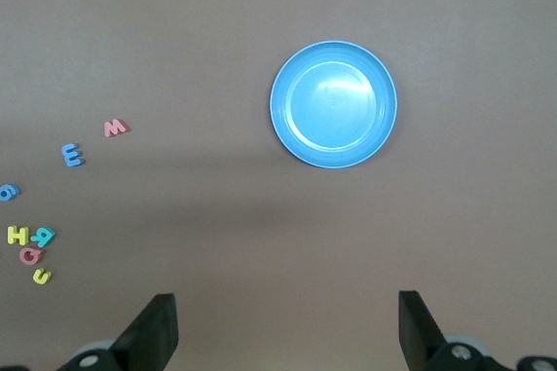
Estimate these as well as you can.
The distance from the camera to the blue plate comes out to 0.602 m.
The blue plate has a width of 0.197 m.
